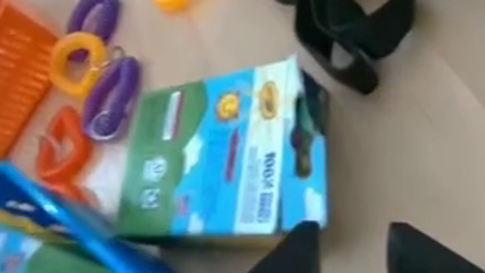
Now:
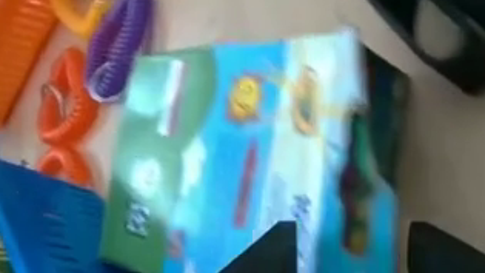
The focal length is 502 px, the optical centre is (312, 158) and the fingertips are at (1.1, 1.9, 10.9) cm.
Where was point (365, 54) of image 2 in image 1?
[302, 71]
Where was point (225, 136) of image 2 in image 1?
[215, 131]
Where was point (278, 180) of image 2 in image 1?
[253, 148]
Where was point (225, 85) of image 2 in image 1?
[213, 101]
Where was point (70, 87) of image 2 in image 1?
[67, 134]
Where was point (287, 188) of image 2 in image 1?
[259, 151]
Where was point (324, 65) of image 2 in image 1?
[279, 78]
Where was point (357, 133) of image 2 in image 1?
[301, 108]
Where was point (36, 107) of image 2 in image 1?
[32, 156]
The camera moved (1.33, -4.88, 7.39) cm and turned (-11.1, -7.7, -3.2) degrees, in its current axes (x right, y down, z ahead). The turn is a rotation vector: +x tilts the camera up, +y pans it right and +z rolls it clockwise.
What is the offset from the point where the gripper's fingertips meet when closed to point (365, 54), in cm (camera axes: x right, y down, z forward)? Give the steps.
Same point in image 1: (302, 71)
Lens distortion: small
Corrected for the turn = (302, 71) rotated by (11.1, 7.7, 3.2) degrees = (379, -34)
Shift in y = -34 - 54 = -88 px
Pixels from centre = -34 - 158 = -192 px
Depth = (focal length * move down - pixels from centre * move ahead) / shift = (502 * (-4.88) - (-192) * 7.39) / (-88) = (-2449.76 - (-1418.88)) / (-88) = -1030.88 / (-88) = 11.7 cm
Right of the camera = (x - centre x) * depth / focal length = (365 - 312) * 11.7 / 502 = 1.2 cm
Down from the camera = (y - centre y) * depth / focal length = (54 - 158) * 11.7 / 502 = -2.4 cm
Offset = (right, down, depth) - fingertips = (1.2, -2.4, 11.7) - (1.1, 1.9, 10.9) = (0.1, -4.3, 0.8) cm
Between the fingers? no
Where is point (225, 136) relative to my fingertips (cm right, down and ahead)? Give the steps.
Same point in image 1: (215, 131)
Lens distortion: small
Corrected for the turn = (215, 131) rotated by (11.1, 7.7, 3.2) degrees = (286, 29)
Shift in y = 29 - 136 = -107 px
Pixels from centre = 29 - 158 = -129 px
Depth = (focal length * move down - pixels from centre * move ahead) / shift = (502 * (-4.88) - (-129) * 7.39) / (-107) = (-2449.76 - (-953.31)) / (-107) = -1496.45 / (-107) = 14.0 cm
Right of the camera = (x - centre x) * depth / focal length = (225 - 312) * 14.0 / 502 = -2.4 cm
Down from the camera = (y - centre y) * depth / focal length = (136 - 158) * 14.0 / 502 = -0.6 cm
Offset = (right, down, depth) - fingertips = (-2.4, -0.6, 14.0) - (1.1, 1.9, 10.9) = (-3.5, -2.5, 3.1) cm
Between the fingers? no
